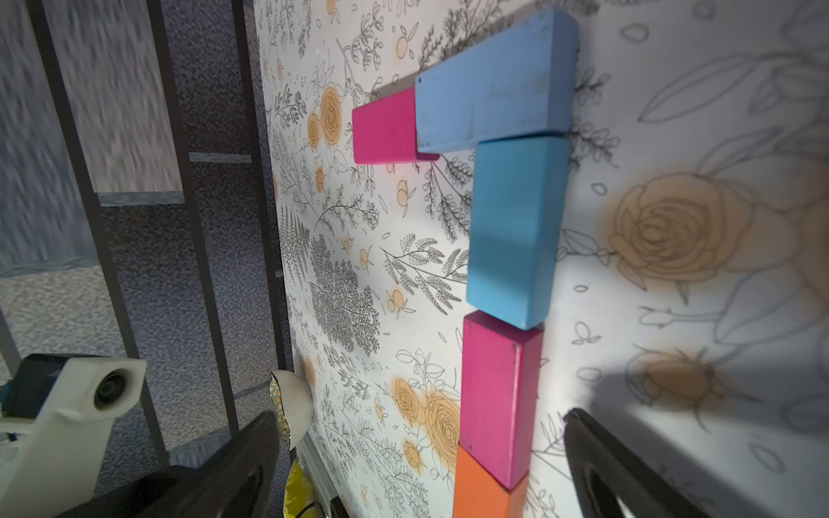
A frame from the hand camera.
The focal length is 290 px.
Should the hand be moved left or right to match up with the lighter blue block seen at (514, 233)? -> right
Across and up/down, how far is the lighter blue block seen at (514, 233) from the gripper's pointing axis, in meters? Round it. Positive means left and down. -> (-0.03, -0.05)
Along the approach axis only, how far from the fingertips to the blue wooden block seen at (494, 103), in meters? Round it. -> 0.04
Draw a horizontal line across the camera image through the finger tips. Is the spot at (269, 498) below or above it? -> below
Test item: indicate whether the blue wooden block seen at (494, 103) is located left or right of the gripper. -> right
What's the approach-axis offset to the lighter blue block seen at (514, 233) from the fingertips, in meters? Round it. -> 0.03
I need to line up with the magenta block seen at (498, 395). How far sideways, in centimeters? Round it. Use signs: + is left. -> -3
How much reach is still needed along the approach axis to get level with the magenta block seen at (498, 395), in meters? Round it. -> 0.02
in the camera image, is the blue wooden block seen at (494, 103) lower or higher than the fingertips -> higher
